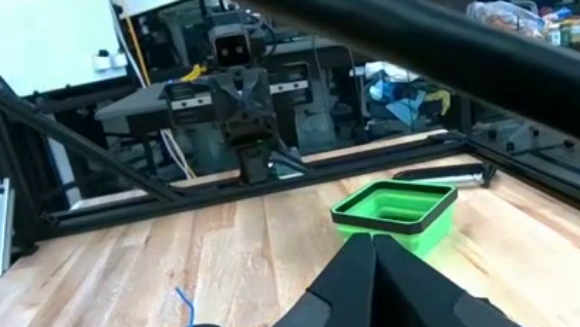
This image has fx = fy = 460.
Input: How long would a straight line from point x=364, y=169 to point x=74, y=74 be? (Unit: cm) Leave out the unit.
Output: 274.3
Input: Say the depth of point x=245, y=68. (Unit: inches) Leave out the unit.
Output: 23.7
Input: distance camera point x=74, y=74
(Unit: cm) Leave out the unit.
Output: 302.3
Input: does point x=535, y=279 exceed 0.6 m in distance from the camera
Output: no
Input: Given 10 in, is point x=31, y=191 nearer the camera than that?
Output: no
